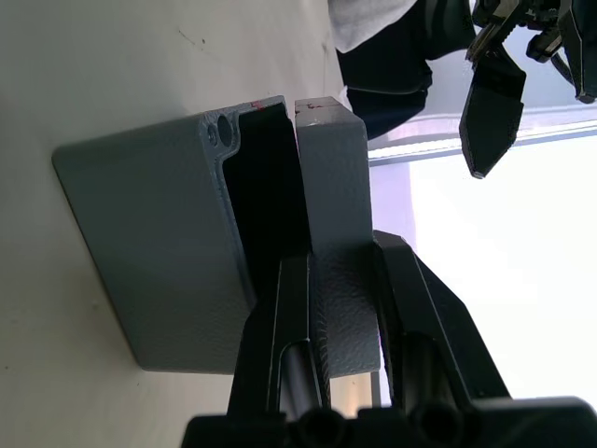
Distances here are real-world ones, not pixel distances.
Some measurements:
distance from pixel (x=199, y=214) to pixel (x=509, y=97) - 8 inches
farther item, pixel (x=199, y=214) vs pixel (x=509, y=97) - pixel (x=509, y=97)
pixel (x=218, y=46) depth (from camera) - 7 inches
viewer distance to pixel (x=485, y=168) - 7 inches
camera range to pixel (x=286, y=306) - 3 inches
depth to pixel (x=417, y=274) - 3 inches
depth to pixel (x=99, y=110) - 4 inches
